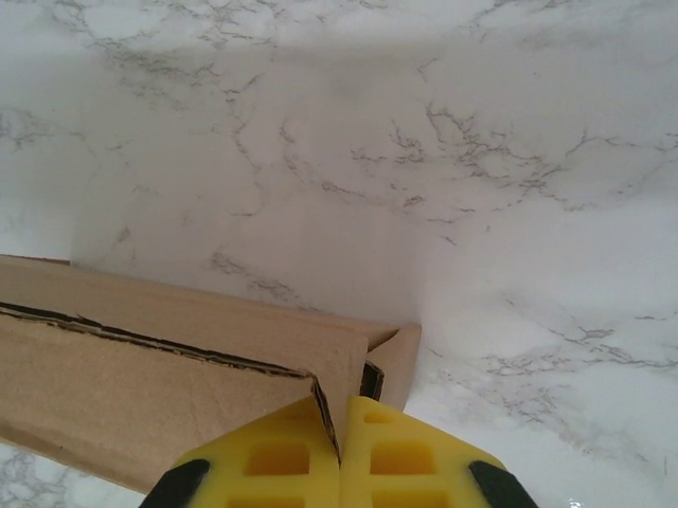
**Question:** Estimate, in the real 3D scene, the distance from the surface at (551, 259) to the surface at (675, 155). Report lengths in cm. A rough figure will do.
**Answer:** 9

**Question:** Which sits closer to the camera, the surface at (49, 477) or the surface at (557, 311), in this frame?
**Answer:** surface at (557, 311)

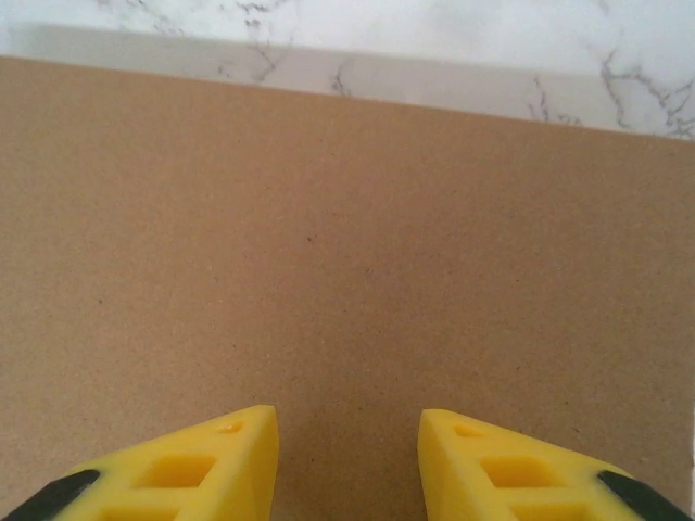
**Question:** Estimate, in the real 3D scene, the distance from the surface at (415, 497) to the surface at (49, 175). Report lengths in cm. A rough figure will do.
**Answer:** 16

**Question:** Which sits closer to the camera, the surface at (204, 448) or the surface at (49, 175), in this frame?
**Answer:** surface at (204, 448)

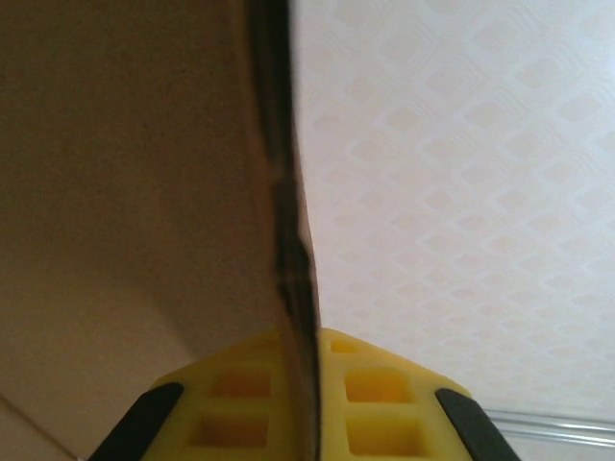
**Question:** Estimate, in the real 3D scene, the distance from the surface at (431, 97) to the surface at (490, 322). Report lengths in cm. A rough figure will do.
**Answer:** 35

**Question:** Which sits closer to the camera, the surface at (490, 322) or the surface at (546, 425), in this frame?
**Answer:** surface at (490, 322)

